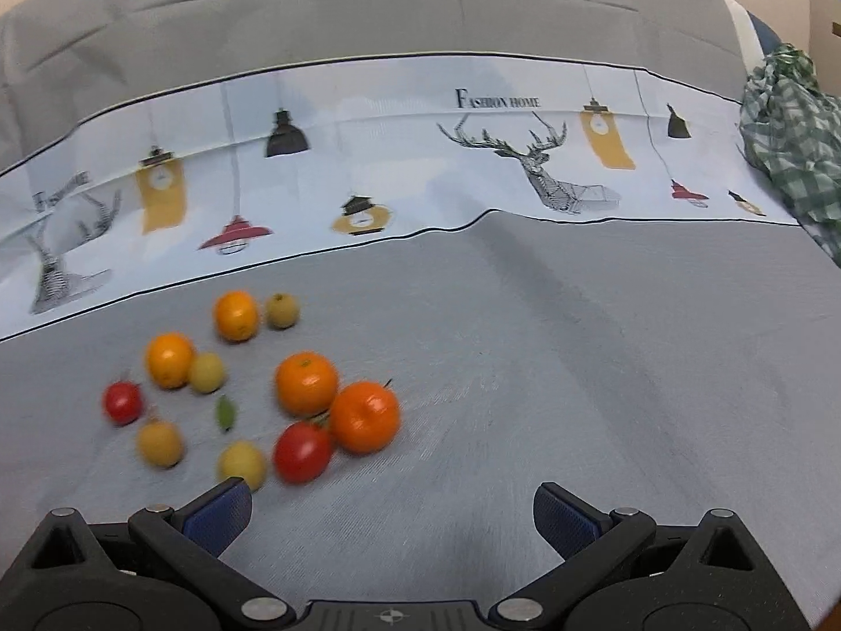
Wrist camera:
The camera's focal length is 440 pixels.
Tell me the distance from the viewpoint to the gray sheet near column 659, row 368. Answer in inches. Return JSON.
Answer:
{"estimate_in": 10.3}
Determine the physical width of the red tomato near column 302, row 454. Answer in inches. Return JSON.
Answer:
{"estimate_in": 1.1}
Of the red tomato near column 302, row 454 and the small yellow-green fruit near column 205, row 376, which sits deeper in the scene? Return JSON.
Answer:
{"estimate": "small yellow-green fruit"}
